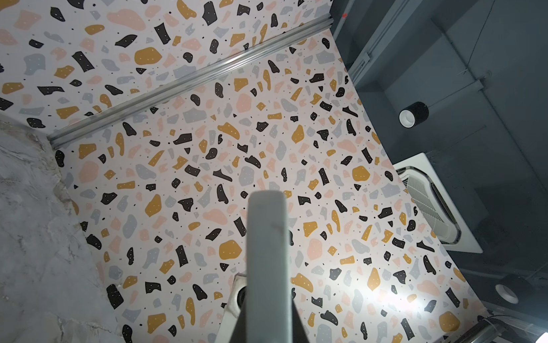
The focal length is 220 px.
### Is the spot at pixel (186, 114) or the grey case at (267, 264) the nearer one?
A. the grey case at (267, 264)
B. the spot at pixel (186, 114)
A.

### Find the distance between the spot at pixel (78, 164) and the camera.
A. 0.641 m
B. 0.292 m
A.

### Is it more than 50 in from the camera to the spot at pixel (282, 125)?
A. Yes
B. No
B.

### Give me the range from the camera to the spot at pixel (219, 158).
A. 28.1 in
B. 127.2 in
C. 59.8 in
A.

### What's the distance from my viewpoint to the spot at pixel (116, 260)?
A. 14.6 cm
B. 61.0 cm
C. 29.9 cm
B.

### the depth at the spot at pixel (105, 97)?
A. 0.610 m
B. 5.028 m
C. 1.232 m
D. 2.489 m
A.

